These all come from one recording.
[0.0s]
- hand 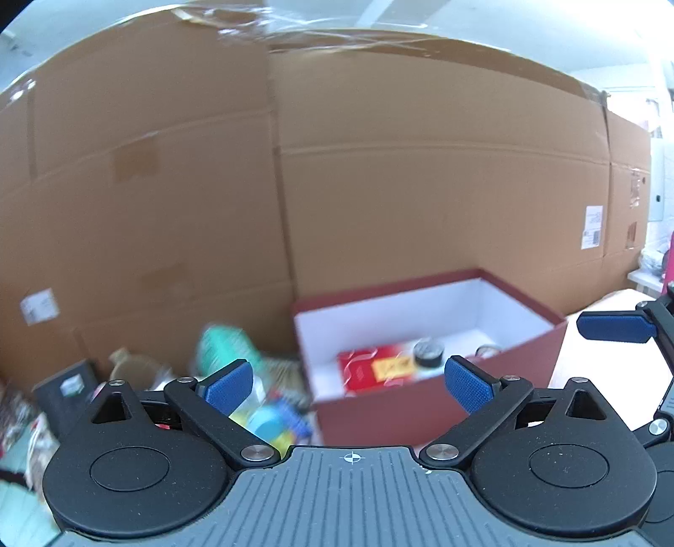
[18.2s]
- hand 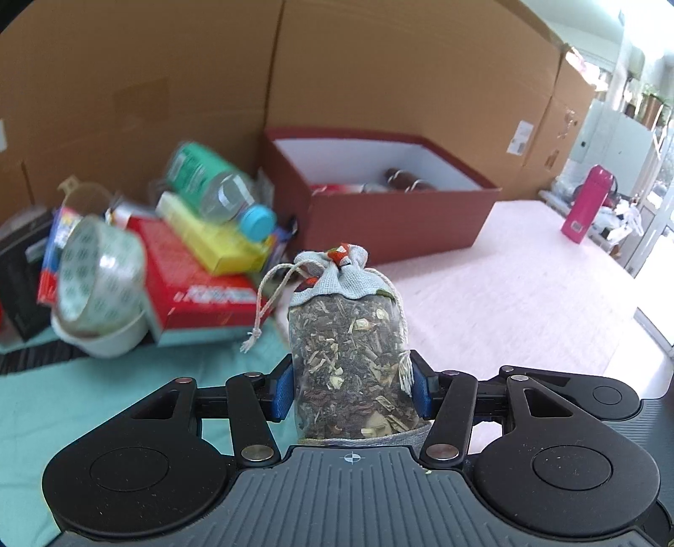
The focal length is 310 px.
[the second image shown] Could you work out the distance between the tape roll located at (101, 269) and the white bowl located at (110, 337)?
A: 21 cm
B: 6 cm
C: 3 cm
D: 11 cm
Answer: B
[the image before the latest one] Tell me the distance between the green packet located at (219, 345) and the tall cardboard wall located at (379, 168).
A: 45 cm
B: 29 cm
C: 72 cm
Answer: B
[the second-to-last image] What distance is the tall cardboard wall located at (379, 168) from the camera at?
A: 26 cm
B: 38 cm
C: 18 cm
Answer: B
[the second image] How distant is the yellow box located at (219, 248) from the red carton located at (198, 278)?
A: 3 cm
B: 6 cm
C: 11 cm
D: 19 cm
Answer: A
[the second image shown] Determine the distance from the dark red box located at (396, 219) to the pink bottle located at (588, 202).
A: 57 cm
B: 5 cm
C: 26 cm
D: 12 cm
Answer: A
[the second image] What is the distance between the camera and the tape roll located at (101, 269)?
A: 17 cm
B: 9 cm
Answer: A
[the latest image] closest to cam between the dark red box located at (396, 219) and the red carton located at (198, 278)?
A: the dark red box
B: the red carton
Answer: B
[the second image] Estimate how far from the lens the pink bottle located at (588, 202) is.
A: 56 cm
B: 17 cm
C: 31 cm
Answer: A
